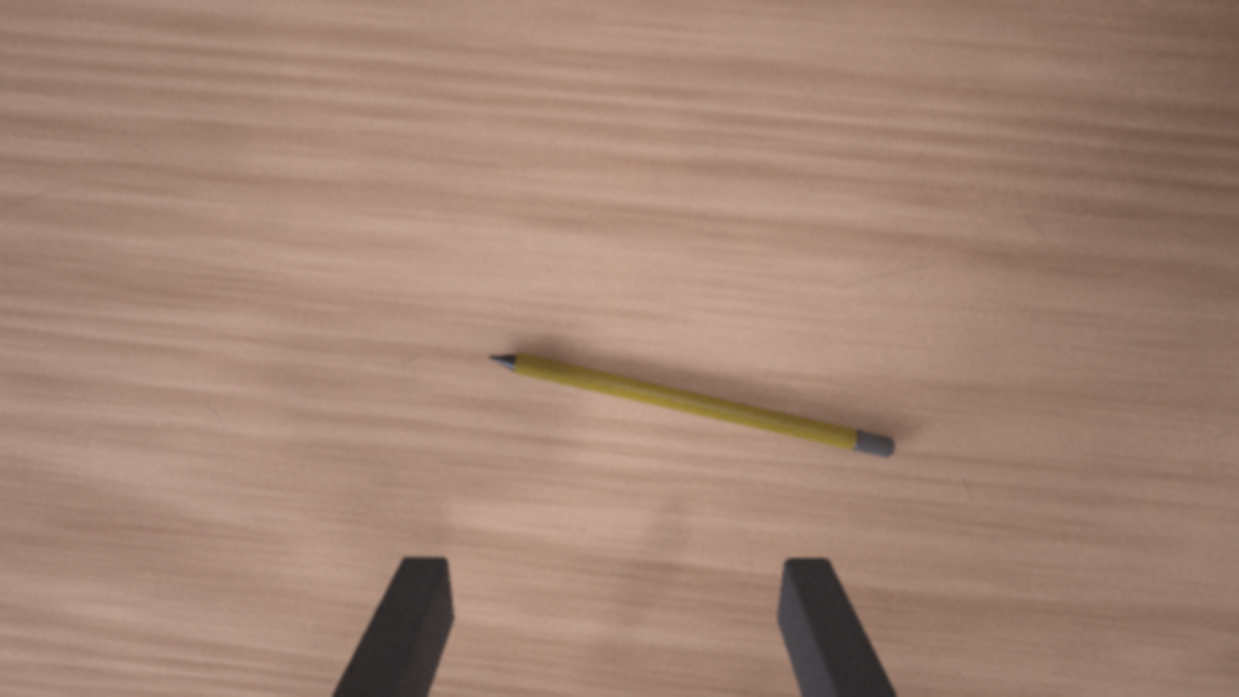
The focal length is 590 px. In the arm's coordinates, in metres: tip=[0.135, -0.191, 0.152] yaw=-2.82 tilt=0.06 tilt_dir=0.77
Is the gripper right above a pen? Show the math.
Pen: pixel (697, 403)
Spot straight below the gripper: (631, 403)
Offset right in the image ≈ 0.022 m
Offset up in the image ≈ 0.004 m
Image right, in the arm's axes = (cos(yaw), sin(yaw)) = (cos(-2.82), sin(-2.82)) = (-0.949, -0.316)
Image up, in the arm's axes = (-sin(yaw), cos(yaw)) = (0.316, -0.949)
Move = offset right · image right + offset up · image up = 0.022 · (-0.949, -0.316) + 0.004 · (0.316, -0.949) = (-0.020, -0.011) m
Goal = tip + move = (0.135, -0.191) + (-0.020, -0.011) = (0.115, -0.202) m
Length of the move = √((-0.020)² + (-0.011)²) = 0.023 m
Lined up (within 0.02 m)? 0.023 ≥ 0.02, so no
